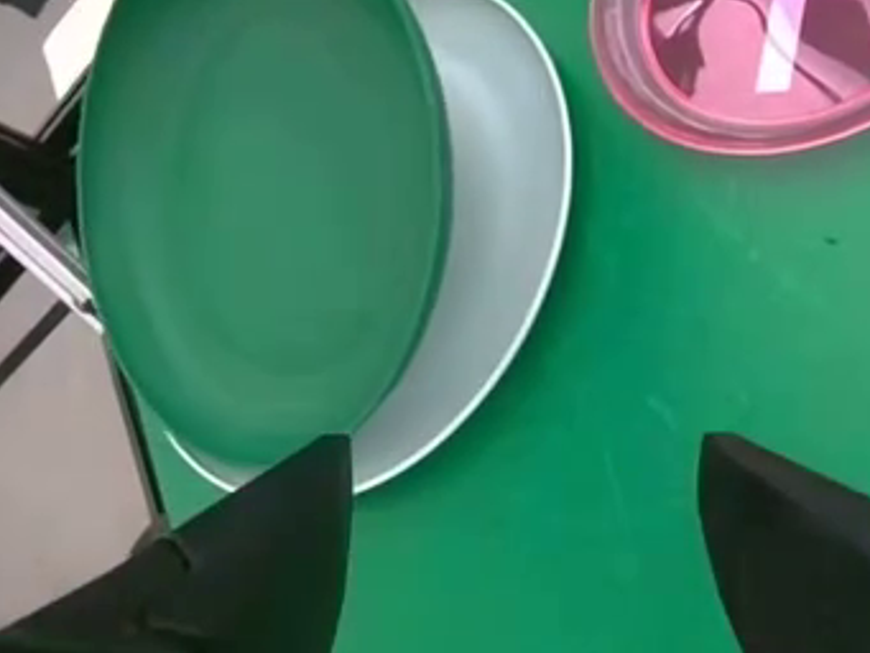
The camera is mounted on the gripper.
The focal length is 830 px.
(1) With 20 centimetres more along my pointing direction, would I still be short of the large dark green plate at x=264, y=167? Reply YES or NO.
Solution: YES
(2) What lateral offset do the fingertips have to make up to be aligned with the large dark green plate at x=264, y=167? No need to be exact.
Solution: About 9 centimetres to the left, I think.
